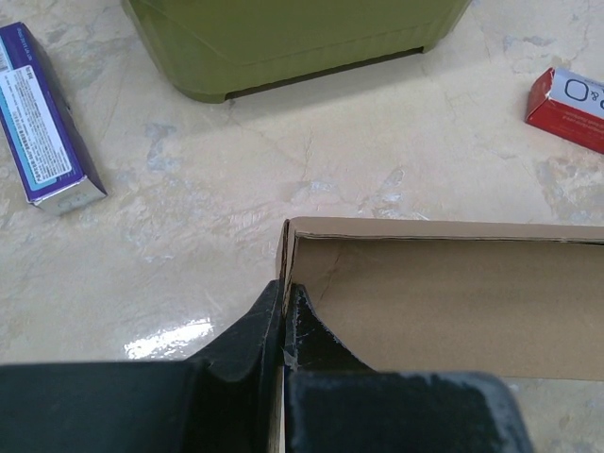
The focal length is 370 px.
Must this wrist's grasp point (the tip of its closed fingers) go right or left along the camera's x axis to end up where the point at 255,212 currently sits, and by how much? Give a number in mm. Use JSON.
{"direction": "left", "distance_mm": 42}

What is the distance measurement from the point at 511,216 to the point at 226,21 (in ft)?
1.053

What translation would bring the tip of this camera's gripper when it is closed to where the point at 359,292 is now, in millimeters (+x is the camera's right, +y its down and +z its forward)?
(33, 6, 31)

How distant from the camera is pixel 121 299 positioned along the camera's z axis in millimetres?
318

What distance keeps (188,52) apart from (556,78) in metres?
0.368

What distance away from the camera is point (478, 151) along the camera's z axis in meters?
0.393

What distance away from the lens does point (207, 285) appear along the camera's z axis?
328mm

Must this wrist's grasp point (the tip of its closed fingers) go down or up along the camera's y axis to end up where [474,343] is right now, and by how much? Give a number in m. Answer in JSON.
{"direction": "down", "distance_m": 0.036}

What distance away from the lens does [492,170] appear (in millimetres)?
387

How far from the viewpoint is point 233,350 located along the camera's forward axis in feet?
0.263

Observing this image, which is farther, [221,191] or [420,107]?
[420,107]

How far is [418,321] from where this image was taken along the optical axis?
186mm

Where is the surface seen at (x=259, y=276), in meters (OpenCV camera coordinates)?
(-0.044, 0.043, 0.334)

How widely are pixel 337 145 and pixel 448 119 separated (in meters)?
0.131

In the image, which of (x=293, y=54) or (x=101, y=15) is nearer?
(x=293, y=54)

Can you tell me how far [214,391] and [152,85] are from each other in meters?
0.414

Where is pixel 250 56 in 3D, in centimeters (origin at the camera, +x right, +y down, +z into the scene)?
(-5.1, -15.4, 32.5)

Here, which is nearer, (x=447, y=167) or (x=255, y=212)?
(x=255, y=212)

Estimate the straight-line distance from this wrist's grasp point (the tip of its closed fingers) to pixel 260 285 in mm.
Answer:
189

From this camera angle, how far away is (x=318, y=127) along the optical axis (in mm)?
386

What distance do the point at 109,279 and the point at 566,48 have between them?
22.64 inches

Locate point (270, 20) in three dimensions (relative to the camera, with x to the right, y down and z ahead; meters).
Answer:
(-0.030, -0.167, 0.291)

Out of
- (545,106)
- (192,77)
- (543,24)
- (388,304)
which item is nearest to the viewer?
(388,304)

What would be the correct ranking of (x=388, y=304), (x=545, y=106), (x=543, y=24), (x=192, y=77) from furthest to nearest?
(x=543, y=24), (x=545, y=106), (x=192, y=77), (x=388, y=304)

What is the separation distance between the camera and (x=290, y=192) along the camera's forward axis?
1.186ft

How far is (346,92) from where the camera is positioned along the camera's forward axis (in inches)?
15.83

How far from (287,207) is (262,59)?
0.137 meters
